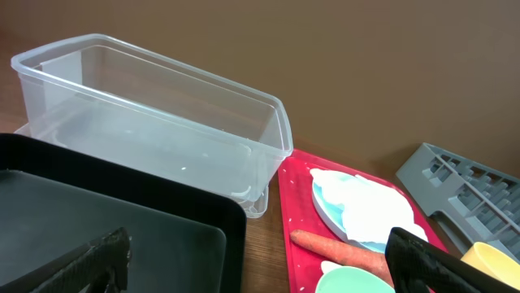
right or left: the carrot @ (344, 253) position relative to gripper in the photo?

right

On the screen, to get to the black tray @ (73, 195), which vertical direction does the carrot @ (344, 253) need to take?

up

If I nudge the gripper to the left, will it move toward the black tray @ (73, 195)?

Yes.

